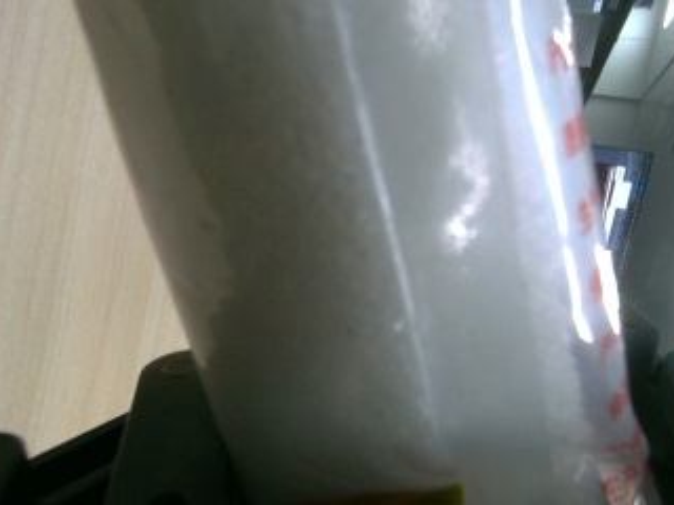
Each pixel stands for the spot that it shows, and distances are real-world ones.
How far are the spot at <190, 392> and the spot at <28, 310> from each other? Answer: 0.159 metres
Which lies at the greater depth: the spot at <97, 445> or the spot at <565, 125>? Answer: the spot at <97, 445>
quick q: the spot at <83, 304> farther from cam than the spot at <190, 392>? Reply YES or NO. Answer: YES
Can you tell how far the spot at <1, 171> is from the camera? Answer: 0.175 metres
i need the depth for the spot at <28, 310> Answer: 0.195 metres
how about the spot at <49, 293>, is it farther than 0.4 metres from the camera
Reply YES or NO. Answer: NO
For the log: distance between the spot at <83, 304> and the spot at <97, 445>? Answer: 0.163 metres
